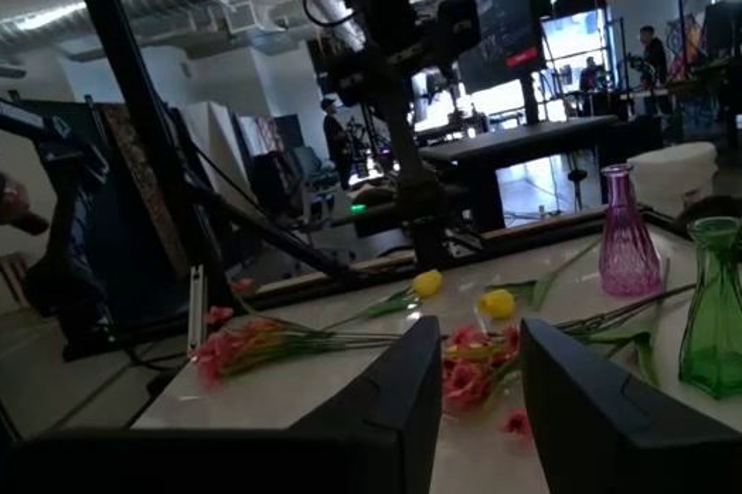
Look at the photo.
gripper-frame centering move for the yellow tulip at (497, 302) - right by 6.0 centimeters, down by 18.3 centimeters
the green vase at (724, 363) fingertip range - 31.6 centimeters
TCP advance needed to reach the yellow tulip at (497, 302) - 39.5 centimeters
